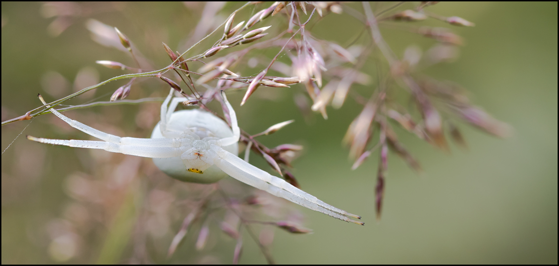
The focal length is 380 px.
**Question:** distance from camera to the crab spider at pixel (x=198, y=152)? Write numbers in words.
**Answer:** three centimetres

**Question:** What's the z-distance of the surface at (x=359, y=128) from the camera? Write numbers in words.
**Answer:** three centimetres

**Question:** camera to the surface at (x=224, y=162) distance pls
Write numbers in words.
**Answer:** three centimetres

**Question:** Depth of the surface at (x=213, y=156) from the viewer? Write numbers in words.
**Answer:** three centimetres

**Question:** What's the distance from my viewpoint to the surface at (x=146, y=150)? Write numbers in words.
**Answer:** three centimetres

